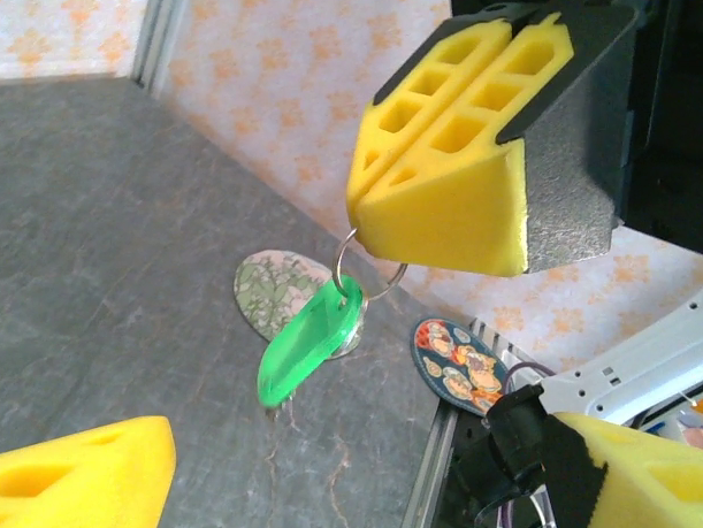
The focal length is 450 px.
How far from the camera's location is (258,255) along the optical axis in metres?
0.603

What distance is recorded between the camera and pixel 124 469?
7.7 centimetres

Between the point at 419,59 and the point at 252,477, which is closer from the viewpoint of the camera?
the point at 419,59

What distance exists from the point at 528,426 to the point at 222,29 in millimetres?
729

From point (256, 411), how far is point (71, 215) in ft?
0.973

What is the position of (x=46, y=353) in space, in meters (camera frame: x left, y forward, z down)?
(0.258, 0.377, 0.076)

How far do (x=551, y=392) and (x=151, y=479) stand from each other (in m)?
0.423

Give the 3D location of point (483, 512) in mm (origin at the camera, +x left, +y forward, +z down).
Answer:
(-142, 479, 267)

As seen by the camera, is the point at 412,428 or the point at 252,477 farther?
the point at 412,428

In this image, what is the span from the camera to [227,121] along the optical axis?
80.6 cm

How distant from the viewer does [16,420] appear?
1.091 feet

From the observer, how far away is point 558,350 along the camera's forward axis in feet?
2.484

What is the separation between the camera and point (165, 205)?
584mm

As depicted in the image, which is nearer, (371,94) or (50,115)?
(50,115)

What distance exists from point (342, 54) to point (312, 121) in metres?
0.115

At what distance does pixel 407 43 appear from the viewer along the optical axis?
649mm

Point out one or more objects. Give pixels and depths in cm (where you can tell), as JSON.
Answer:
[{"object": "cartoon-print coaster", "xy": [459, 360], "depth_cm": 66.6}, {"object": "thin metal keyring", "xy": [346, 254]}, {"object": "pale silvery key", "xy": [353, 333]}, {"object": "green-headed key", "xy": [307, 347]}]

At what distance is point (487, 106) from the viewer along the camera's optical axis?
0.104 metres
